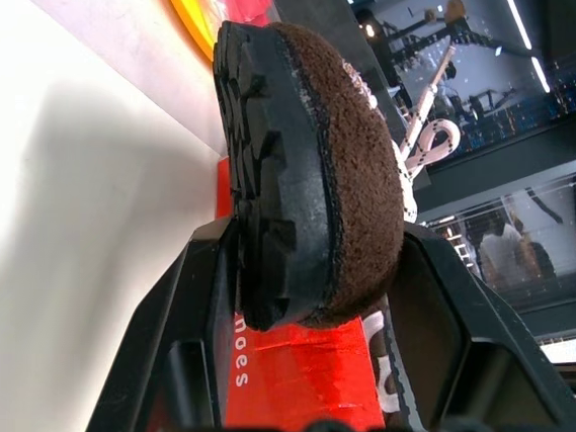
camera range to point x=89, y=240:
17 centimetres
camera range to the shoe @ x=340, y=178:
7 centimetres
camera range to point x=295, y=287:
7 centimetres
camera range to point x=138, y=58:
24 centimetres
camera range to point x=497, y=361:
6 centimetres
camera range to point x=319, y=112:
7 centimetres
